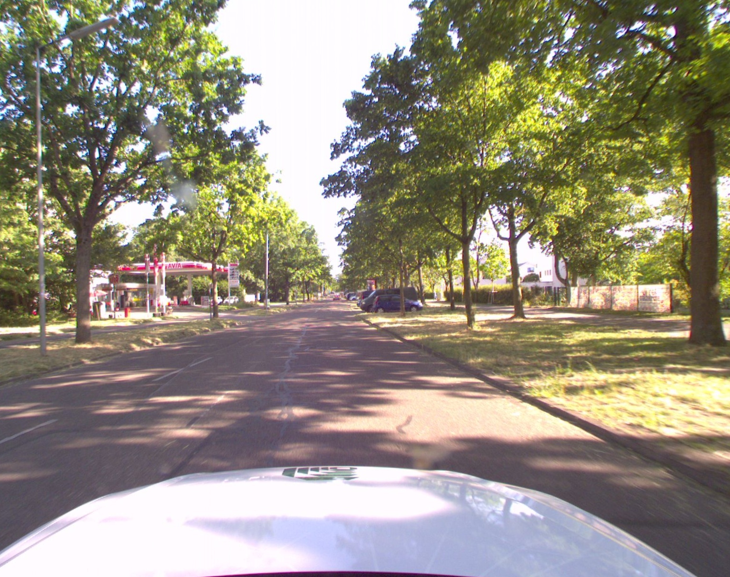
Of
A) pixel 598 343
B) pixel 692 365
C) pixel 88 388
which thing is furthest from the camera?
pixel 598 343

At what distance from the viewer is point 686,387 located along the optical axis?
7096 mm

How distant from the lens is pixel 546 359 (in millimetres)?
10023

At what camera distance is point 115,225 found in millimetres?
32855

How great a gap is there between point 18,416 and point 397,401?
214 inches

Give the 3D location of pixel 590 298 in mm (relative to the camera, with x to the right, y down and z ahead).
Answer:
(14246, 642, 31475)

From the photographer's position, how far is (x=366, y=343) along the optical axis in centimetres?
1445

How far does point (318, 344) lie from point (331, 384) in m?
6.43

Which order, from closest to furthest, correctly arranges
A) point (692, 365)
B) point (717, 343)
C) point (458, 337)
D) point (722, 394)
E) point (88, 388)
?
point (722, 394), point (88, 388), point (692, 365), point (717, 343), point (458, 337)

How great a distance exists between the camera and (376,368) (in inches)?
372

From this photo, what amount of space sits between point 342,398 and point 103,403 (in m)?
3.74

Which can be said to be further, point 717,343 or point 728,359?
point 717,343

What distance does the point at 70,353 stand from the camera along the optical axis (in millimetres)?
12190

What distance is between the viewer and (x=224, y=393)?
6.99 meters

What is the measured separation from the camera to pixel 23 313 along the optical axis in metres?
29.2

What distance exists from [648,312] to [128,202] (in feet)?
83.8

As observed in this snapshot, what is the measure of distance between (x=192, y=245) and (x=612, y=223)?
88.5ft

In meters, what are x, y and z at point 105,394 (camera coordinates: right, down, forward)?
(-4.49, 1.79, 7.40)

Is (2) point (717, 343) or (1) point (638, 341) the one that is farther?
(1) point (638, 341)

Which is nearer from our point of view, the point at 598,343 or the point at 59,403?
the point at 59,403

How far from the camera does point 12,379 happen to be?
30.5 feet

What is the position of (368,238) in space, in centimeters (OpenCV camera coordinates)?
(1, -306, 2879)

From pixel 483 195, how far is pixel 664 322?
9.34 metres
